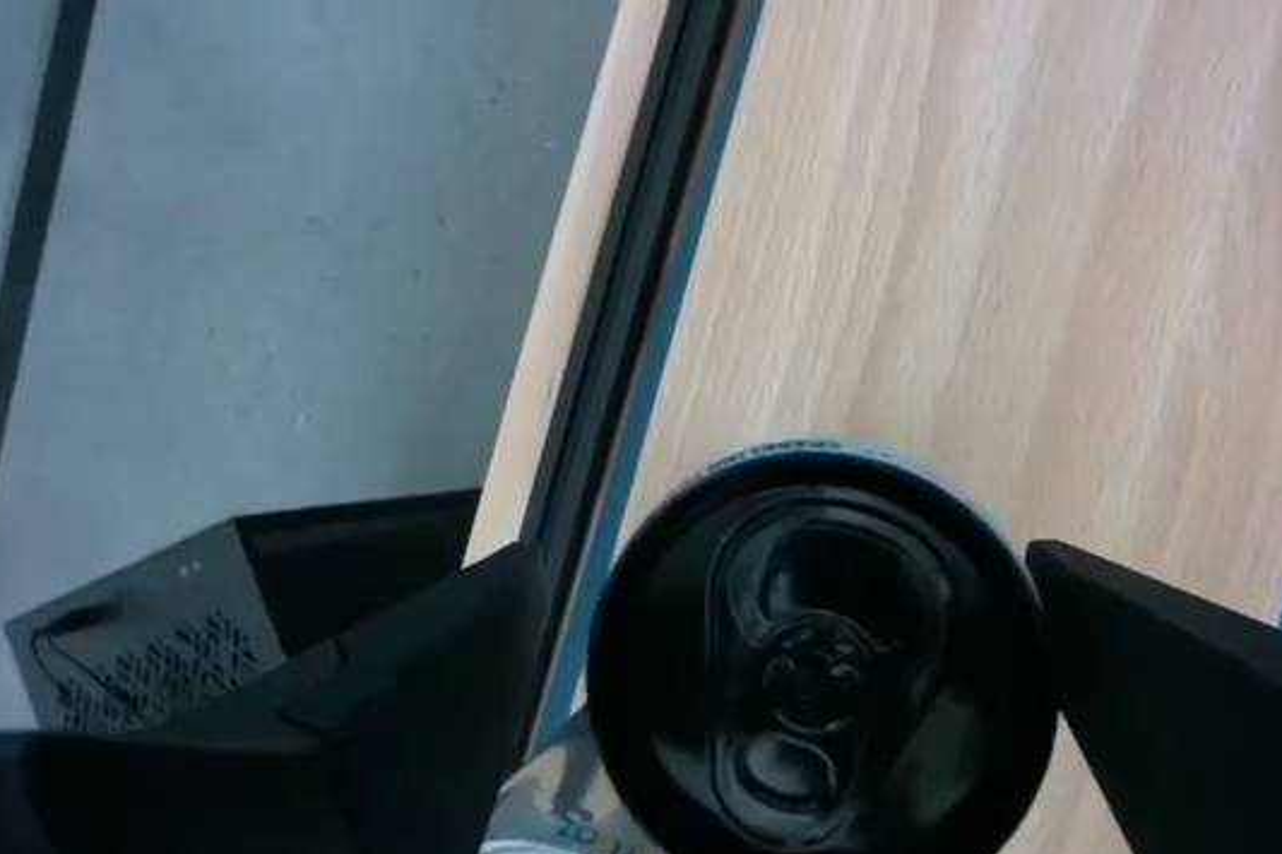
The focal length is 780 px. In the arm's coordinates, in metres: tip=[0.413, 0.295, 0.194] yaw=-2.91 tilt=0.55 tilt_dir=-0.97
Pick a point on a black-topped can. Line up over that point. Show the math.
Black-topped can: pixel (823, 650)
Going straight down, the gripper lands at: (783, 575)
Error right in the image ≈ 0.006 m
Error up in the image ≈ -0.010 m
Image right, in the arm's axes = (cos(yaw), sin(yaw)) = (cos(-2.91), sin(-2.91)) = (-0.973, -0.230)
Image up, in the arm's axes = (-sin(yaw), cos(yaw)) = (0.230, -0.973)
Move = error right × image right + error up × image up = 0.006 × (-0.973, -0.230) + (-0.010) × (0.230, -0.973) = (-0.008, 0.008) m
Target = tip + move = (0.413, 0.295) + (-0.008, 0.008) = (0.405, 0.303) m
Length of the move = √((-0.008)² + 0.008²) = 0.011 m
Lined up to begin with (within 0.02 m)? 0.011 < 0.02, so yes
